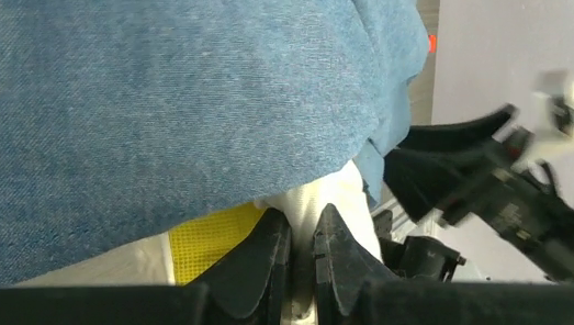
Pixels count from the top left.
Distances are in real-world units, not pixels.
Going straight from the spot at pixel (63, 158) to the spot at pixel (79, 226) covers 0.6 inches.
Going straight from the spot at pixel (186, 157) to the spot at pixel (282, 77) covers 1.2 inches.
Going straight from the spot at pixel (237, 192) to the spot at pixel (302, 29) covers 1.8 inches.
The spot at pixel (302, 29) lies at roughly 4.8 inches from the camera.
The picture puts the spot at pixel (282, 77) at a depth of 4.6 inches.
The spot at pixel (186, 157) appears at a camera distance of 4.4 inches.
The estimated depth of the spot at pixel (79, 226) from the camera is 4.3 inches.
The scene depth at the spot at pixel (63, 158) is 4.2 inches.
